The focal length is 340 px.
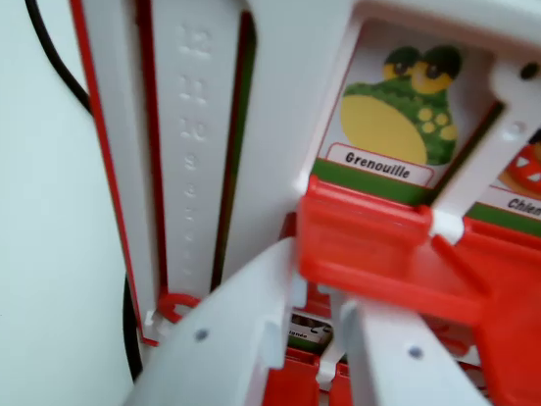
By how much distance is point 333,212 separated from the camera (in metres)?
0.064

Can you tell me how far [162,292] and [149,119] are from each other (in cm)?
6.6

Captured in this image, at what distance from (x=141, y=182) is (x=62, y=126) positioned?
101 millimetres

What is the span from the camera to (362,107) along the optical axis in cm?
6.0

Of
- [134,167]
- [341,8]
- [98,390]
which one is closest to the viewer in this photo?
[341,8]

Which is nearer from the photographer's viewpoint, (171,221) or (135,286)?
(171,221)

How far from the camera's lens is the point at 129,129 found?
0.065 meters

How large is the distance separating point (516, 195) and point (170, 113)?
68 millimetres

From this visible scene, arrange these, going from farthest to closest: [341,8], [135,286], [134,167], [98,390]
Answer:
[98,390], [135,286], [134,167], [341,8]

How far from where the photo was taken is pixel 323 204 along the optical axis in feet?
0.216

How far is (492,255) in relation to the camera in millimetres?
65

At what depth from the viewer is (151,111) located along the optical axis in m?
0.065

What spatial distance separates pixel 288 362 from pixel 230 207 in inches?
2.84

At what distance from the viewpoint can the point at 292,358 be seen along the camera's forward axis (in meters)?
0.124

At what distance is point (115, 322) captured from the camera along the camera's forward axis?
0.144 metres

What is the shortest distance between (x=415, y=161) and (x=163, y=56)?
0.159 feet

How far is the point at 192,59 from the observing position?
0.176 feet

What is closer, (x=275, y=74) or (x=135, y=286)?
(x=275, y=74)

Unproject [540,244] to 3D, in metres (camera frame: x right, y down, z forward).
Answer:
(0.055, 0.009, 0.068)

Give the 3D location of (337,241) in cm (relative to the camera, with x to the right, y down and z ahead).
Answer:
(1.1, 0.7, 5.7)

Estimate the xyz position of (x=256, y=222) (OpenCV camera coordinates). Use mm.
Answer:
(-3, 4, 74)

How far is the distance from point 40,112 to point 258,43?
14.3 centimetres
